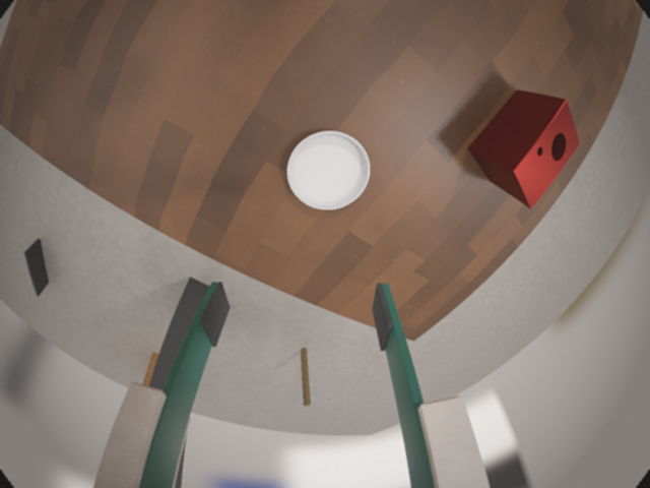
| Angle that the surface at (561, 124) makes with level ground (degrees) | 0 |
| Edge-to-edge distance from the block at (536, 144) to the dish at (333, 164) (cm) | 10.1 |
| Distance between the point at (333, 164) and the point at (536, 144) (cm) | 16.7 |
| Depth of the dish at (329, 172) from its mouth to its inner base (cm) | 0.8 |
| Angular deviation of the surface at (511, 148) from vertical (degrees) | 0 |
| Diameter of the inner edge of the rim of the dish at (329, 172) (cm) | 6.2 |
